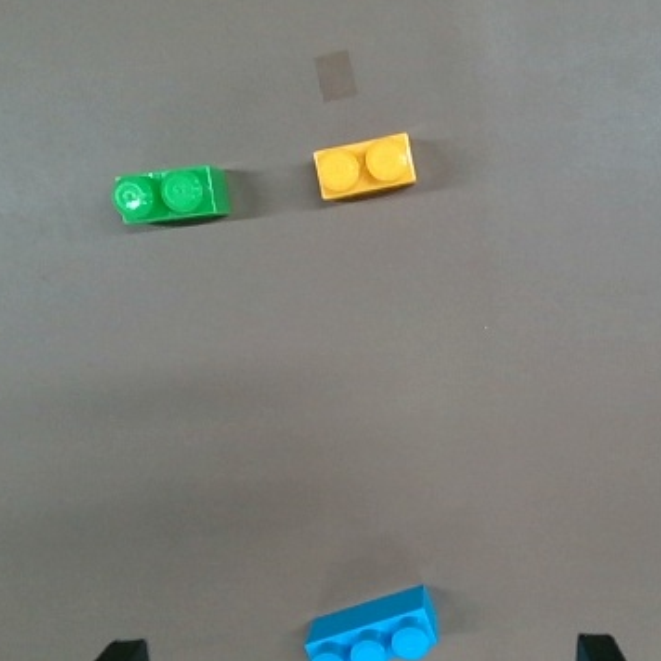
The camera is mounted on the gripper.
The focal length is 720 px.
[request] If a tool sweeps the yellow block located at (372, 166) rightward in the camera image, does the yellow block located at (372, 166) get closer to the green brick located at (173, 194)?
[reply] no
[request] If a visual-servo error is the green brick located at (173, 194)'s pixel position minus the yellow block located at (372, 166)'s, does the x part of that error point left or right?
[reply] left
